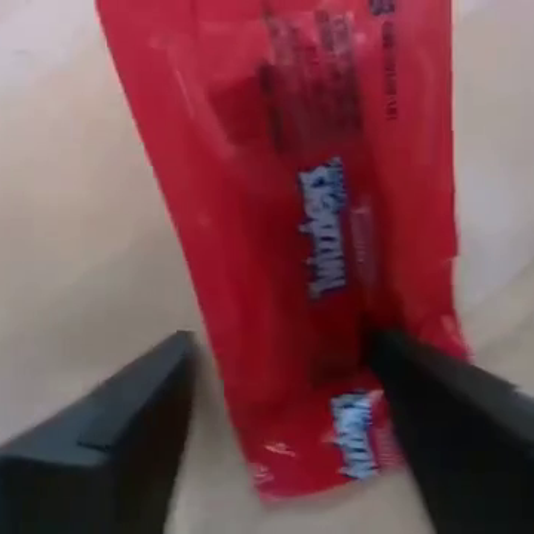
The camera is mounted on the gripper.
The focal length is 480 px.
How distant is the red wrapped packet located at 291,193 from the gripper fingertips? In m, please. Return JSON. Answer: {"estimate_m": 0.042}
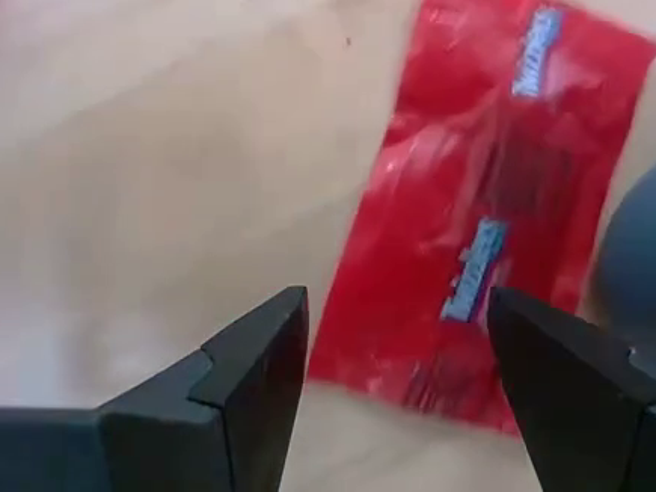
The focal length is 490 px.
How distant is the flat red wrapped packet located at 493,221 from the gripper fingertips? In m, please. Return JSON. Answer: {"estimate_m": 0.036}
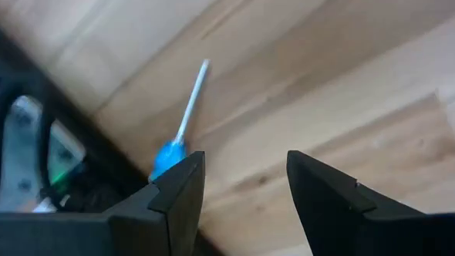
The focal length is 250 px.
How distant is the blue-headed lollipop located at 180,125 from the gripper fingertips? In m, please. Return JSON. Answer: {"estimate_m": 0.065}
